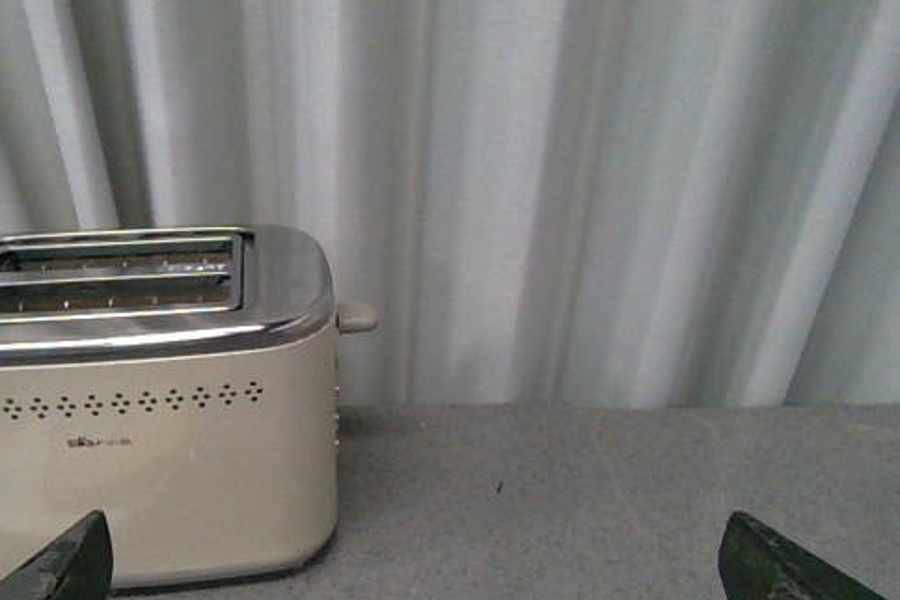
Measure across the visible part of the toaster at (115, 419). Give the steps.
True span ≈ 21.5 cm
Endpoints: (109, 232), (122, 586)
Span in the image = √((122 − 109)² + (586 − 232)²) = 354 px
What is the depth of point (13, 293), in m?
0.406
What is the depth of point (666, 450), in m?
0.577
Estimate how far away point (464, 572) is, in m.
0.464
